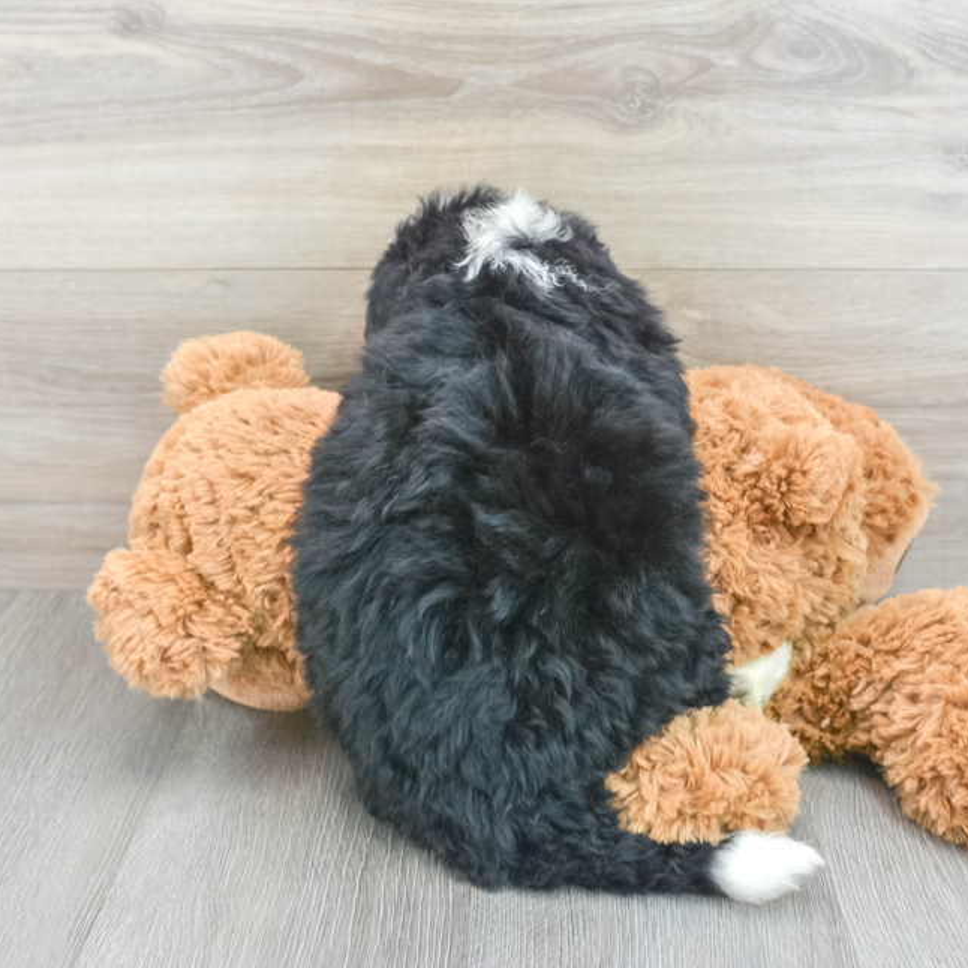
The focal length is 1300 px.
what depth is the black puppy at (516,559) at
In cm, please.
Depth: 50.8 centimetres.
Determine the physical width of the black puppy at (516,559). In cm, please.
It measures about 16.3 centimetres.
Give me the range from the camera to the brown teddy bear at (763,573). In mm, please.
The brown teddy bear at (763,573) sits about 562 millimetres away.
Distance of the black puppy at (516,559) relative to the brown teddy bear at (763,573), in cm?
I'd say 12.1 centimetres.
